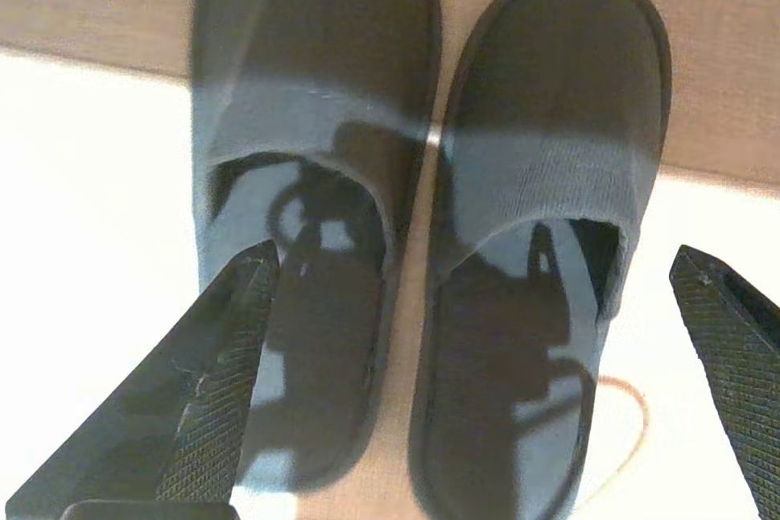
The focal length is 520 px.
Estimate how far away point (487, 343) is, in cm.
24.5
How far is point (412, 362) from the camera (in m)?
0.245
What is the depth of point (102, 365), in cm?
22.0
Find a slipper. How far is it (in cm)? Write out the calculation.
Position in the image: (313, 58)
Opposite edges: (196, 237), (403, 237)
Span in the image = 403 - 196 = 207 px
Real span ≈ 9.0 cm
Distance from the camera = focal length * real span / span in the image = 520 * 9.0 / 207 = 22.6 cm
